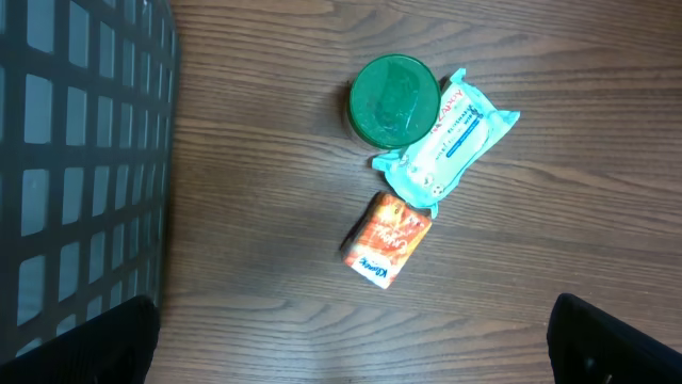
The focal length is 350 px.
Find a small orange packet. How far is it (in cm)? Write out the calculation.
Location: (391, 230)
Edges: (361, 273), (406, 206)
Size in the image = sqrt((406 - 361)**2 + (273 - 206)**2) = 81 px
Physical size ~ 7.2 cm
Distance = focal length * physical size / size in the image = 350 * 7.2 / 81 = 31.1 cm
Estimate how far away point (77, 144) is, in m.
0.165
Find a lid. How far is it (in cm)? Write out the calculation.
Location: (394, 105)
Edges: (384, 149), (404, 56)
Size in the image = sqrt((404 - 384)**2 + (149 - 56)**2) = 95 px
Physical size ~ 6.5 cm
Distance = focal length * physical size / size in the image = 350 * 6.5 / 95 = 23.9 cm
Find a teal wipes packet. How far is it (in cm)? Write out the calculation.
Location: (424, 166)
Edges: (399, 194), (483, 95)
Size in the image = sqrt((483 - 399)**2 + (194 - 95)**2) = 130 px
Physical size ~ 11.7 cm
Distance = focal length * physical size / size in the image = 350 * 11.7 / 130 = 31.5 cm
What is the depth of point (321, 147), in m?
0.328
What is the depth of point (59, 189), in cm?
15.6
